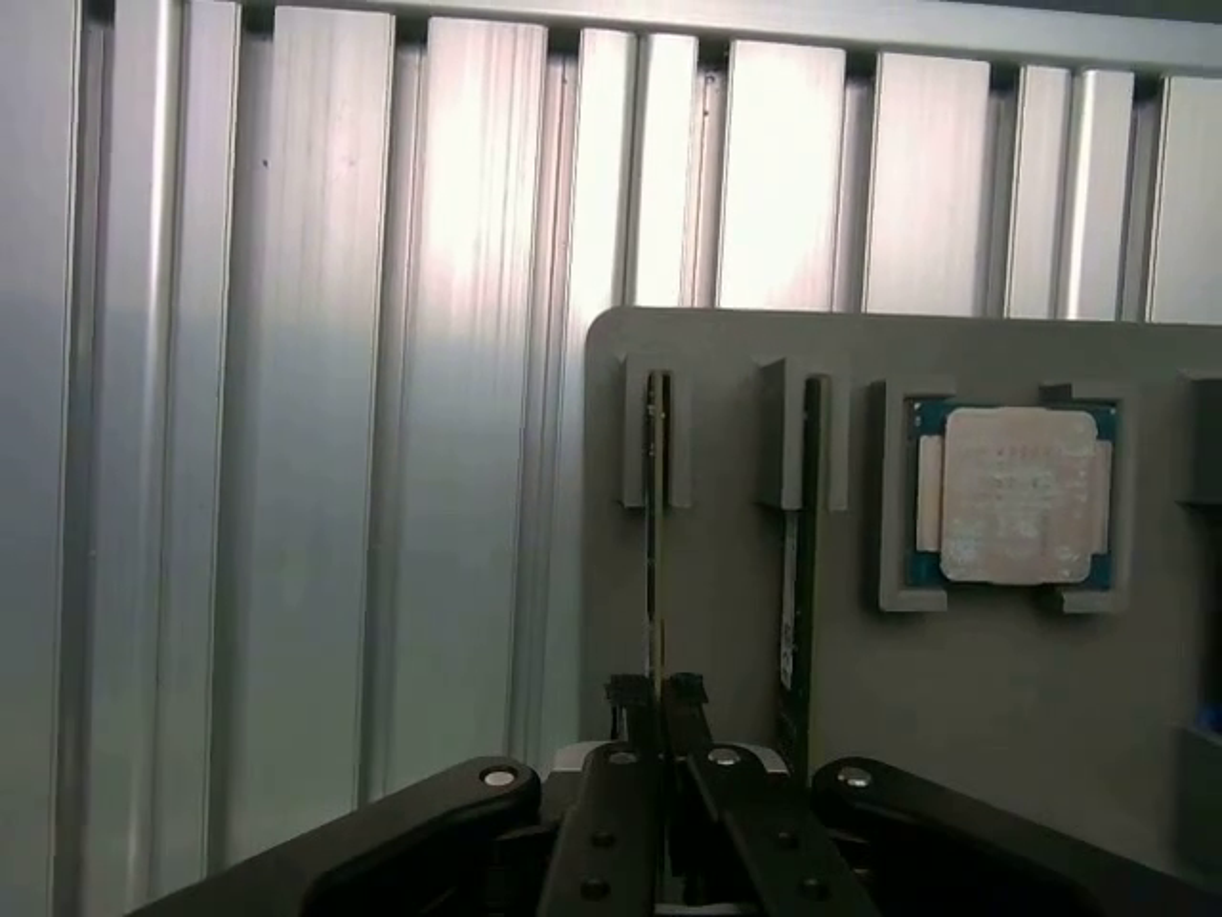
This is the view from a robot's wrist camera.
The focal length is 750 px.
> width check, the square silver processor located at (1020, 467) vs 0.8 inches: is it wider
(yes/no)
yes
> camera to the square silver processor located at (1020, 467) distance pls
No need to be exact. Spell it out.
seven inches
